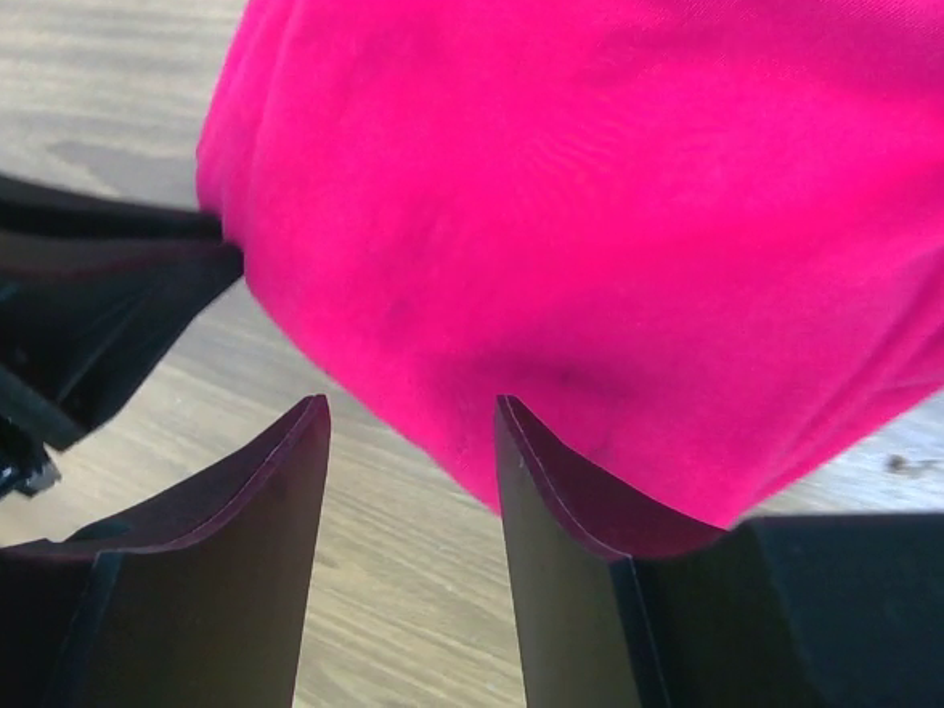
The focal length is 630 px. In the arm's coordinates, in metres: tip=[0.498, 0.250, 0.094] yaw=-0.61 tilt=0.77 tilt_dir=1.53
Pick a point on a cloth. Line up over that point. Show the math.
Cloth: at (614, 182)
Where the gripper would land: (481, 359)
Gap right in the image: about 0.035 m
Gap up in the image: about 0.051 m
Image right, in the arm's axes = (cos(yaw), sin(yaw)) = (cos(-0.61), sin(-0.61)) = (0.820, -0.573)
Image up, in the arm's axes = (-sin(yaw), cos(yaw)) = (0.573, 0.820)
Move = gap right * image right + gap up * image up = 0.035 * (0.820, -0.573) + 0.051 * (0.573, 0.820) = (0.058, 0.022) m
Target = tip + move = (0.498, 0.250) + (0.058, 0.022) = (0.556, 0.272) m
Distance to move = sqrt(0.058^2 + 0.022^2) = 0.062 m
Lined up already (within 0.02 m)? 0.062 >= 0.02, so no
